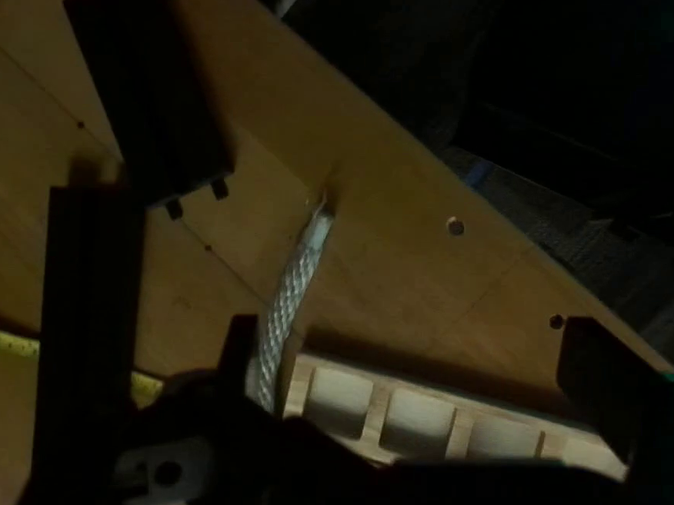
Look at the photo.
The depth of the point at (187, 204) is 367 mm.
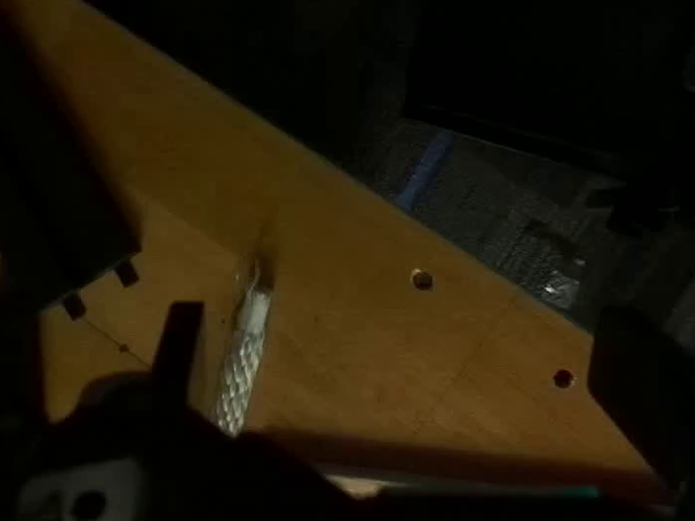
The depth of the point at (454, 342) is 358 mm.
